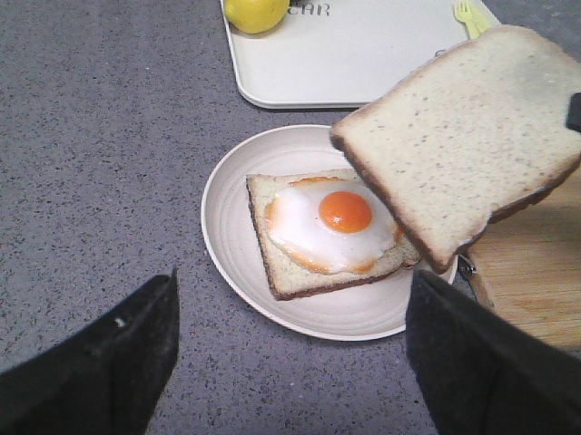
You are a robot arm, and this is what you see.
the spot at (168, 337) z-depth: 9.7 cm
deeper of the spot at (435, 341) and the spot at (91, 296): the spot at (91, 296)
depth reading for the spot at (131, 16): 50.7 cm
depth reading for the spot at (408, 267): 34.3 cm
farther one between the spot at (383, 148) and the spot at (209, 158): the spot at (209, 158)
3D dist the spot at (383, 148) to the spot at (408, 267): 12.9 cm
